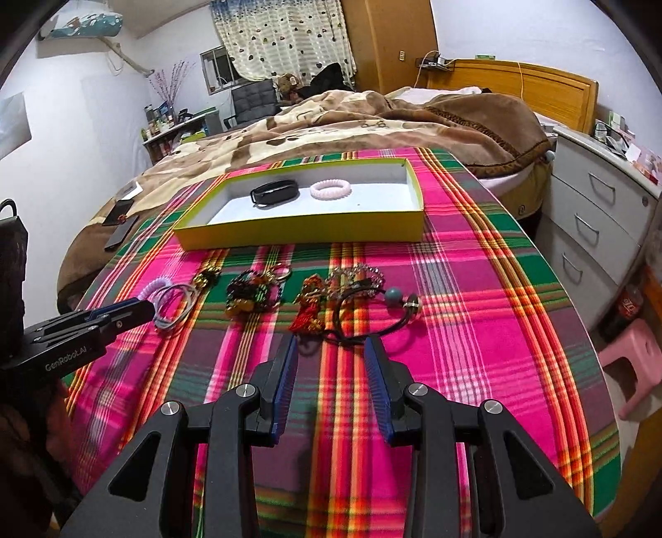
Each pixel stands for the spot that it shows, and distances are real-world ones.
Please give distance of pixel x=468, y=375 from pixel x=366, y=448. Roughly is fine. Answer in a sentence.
distance from pixel x=468, y=375 to pixel x=366, y=448 is roughly 3 inches

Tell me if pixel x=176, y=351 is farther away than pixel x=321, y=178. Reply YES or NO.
NO

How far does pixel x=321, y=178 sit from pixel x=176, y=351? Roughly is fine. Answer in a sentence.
A straight line from pixel x=176, y=351 to pixel x=321, y=178 would be 11 inches long.

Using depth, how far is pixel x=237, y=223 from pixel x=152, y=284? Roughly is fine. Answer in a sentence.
The 3D distance between pixel x=237, y=223 and pixel x=152, y=284 comes to 5 inches.

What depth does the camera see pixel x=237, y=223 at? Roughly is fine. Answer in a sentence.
Pixel x=237, y=223 sits 9 inches from the camera.

